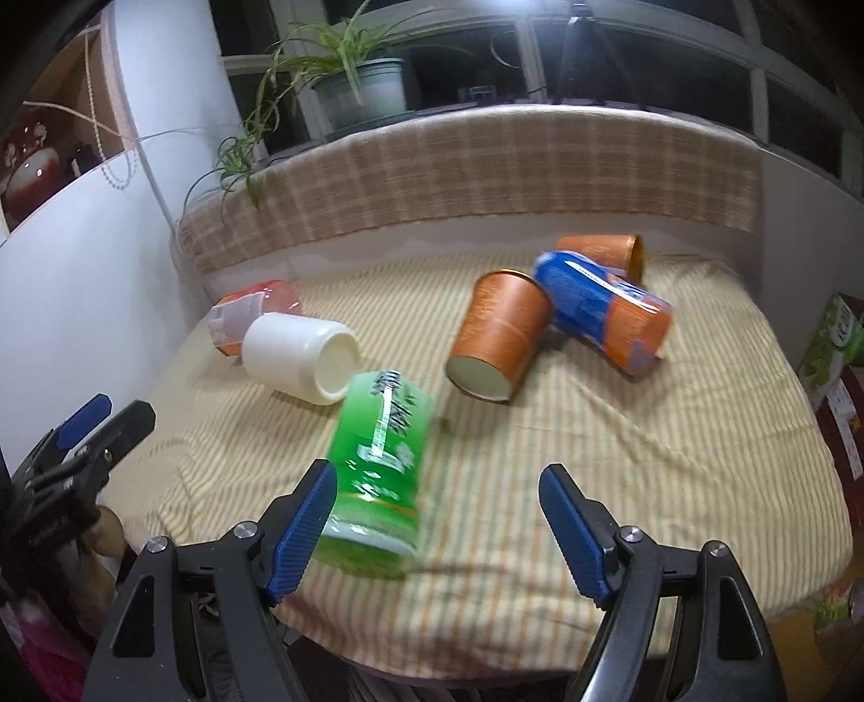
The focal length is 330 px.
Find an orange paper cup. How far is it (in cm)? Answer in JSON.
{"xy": [508, 315], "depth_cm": 22.9}
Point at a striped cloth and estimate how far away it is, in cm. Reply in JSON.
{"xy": [712, 447], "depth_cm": 17.1}
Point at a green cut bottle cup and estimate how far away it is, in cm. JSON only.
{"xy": [379, 439], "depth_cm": 17.9}
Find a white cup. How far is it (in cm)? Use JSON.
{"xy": [304, 357], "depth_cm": 24.0}
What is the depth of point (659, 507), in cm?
16.1
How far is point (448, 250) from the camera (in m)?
0.427
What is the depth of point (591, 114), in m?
0.247
